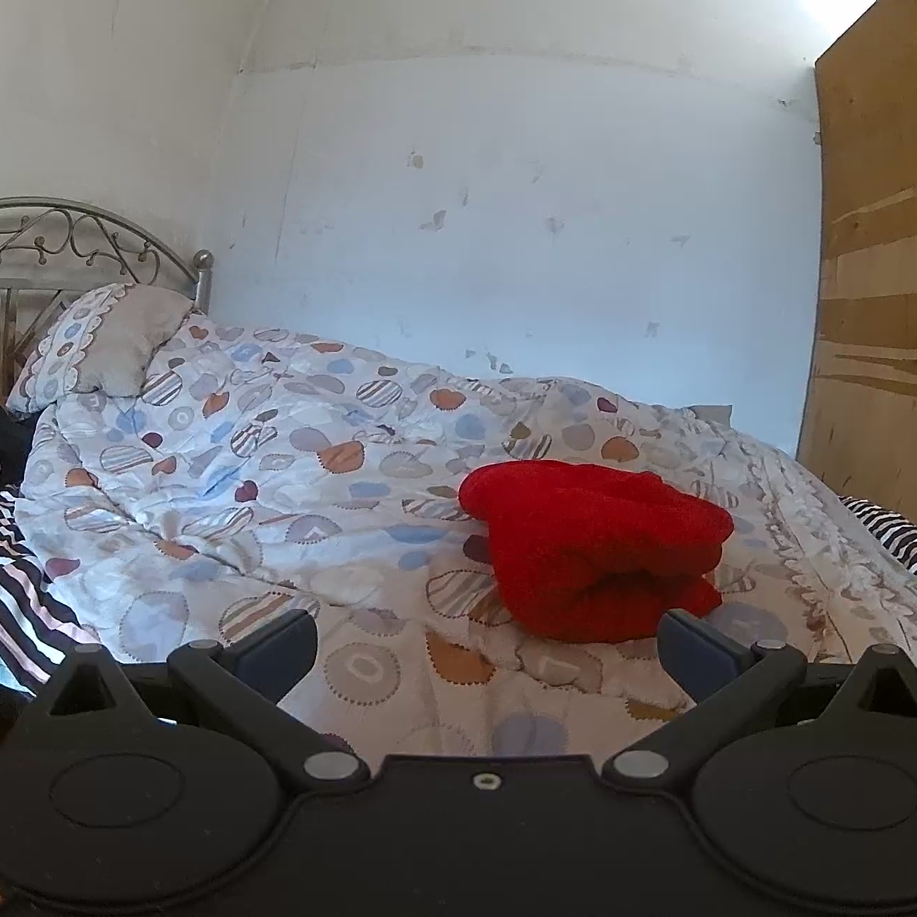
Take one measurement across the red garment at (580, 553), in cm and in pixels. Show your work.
True size ≈ 19.4 cm
Endpoints: (486, 544), (716, 567)
Apparent size = √((716 - 486)² + (567 - 544)²) = 231 px
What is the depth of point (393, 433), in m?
0.828
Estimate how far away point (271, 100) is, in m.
1.580
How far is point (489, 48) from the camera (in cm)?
145.6
